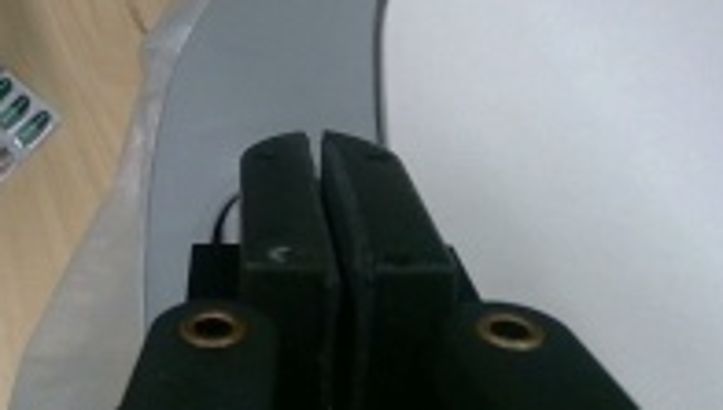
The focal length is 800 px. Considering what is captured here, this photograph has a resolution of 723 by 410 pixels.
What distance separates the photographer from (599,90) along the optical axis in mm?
123

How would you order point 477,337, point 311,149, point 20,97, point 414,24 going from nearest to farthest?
point 477,337 < point 311,149 < point 414,24 < point 20,97

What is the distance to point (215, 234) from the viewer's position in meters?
0.10

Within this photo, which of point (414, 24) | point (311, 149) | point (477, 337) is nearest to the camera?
point (477, 337)

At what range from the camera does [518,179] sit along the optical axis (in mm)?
109

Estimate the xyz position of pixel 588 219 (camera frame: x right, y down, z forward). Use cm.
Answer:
(2.8, 0.2, 10.6)

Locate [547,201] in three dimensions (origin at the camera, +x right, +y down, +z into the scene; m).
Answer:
(0.023, -0.001, 0.107)

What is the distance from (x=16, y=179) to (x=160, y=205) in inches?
12.11

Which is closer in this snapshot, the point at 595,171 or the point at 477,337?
the point at 477,337

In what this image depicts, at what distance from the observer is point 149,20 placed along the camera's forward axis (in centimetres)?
43.6

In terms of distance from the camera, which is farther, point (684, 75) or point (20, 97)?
point (20, 97)

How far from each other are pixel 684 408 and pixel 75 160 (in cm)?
34.4

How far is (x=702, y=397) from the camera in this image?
0.318 feet

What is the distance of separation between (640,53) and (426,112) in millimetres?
38

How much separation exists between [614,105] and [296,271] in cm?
6.5

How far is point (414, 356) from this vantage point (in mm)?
77

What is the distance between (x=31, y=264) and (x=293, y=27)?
0.28 metres

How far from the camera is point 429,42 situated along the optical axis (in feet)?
0.41

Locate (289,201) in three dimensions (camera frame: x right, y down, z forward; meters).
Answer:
(-0.008, 0.000, 0.088)

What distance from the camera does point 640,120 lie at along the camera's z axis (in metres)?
0.12

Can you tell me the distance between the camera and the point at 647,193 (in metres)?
0.11

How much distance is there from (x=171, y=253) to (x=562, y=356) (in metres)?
0.05
